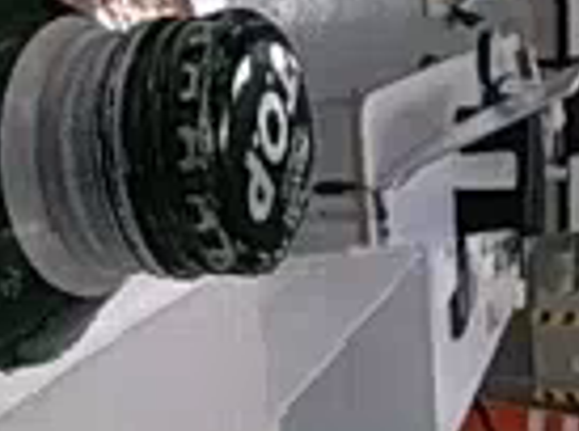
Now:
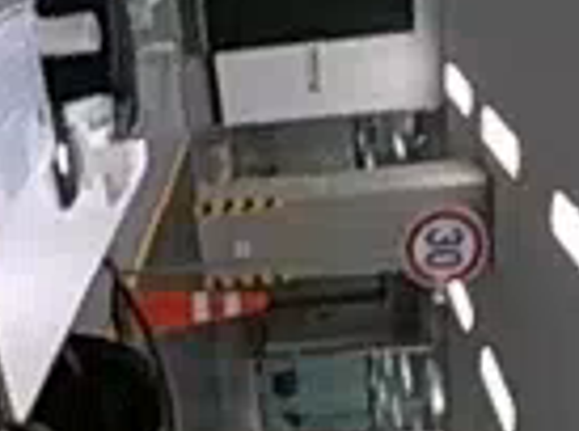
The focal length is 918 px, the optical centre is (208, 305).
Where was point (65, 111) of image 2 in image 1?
[466, 242]
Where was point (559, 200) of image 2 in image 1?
out of view
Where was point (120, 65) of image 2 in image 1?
[533, 207]
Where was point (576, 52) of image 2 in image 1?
out of view
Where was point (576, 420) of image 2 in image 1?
out of view
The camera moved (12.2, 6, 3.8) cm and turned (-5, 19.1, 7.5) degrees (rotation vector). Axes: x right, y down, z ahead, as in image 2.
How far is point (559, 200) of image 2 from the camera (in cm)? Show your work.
In image 1: out of view, so can't triangulate
Depth ~ 599.5 cm
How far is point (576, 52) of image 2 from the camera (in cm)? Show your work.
In image 1: out of view, so can't triangulate
Depth ~ 543.7 cm
